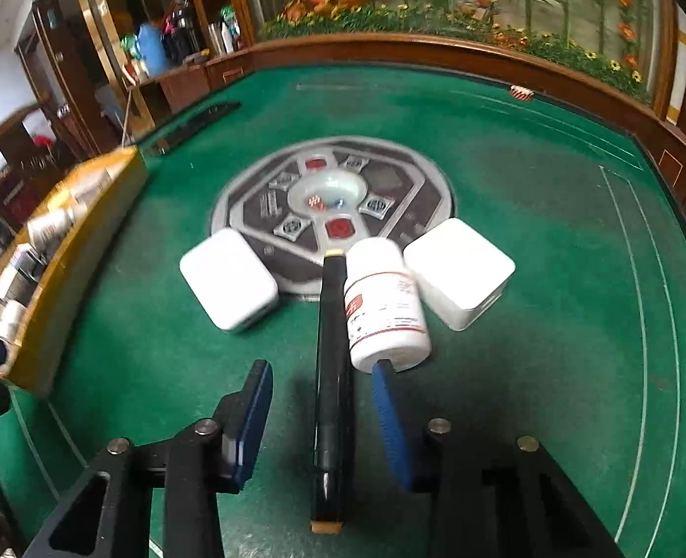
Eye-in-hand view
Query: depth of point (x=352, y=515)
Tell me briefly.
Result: It's 4.0 inches away.
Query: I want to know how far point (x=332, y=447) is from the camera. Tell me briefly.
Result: 4.3 inches from the camera.
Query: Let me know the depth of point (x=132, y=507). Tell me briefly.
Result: Point (x=132, y=507) sits about 1.7 inches away.
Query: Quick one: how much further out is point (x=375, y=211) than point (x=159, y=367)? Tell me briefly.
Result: Point (x=375, y=211) is 2.3 inches farther back.
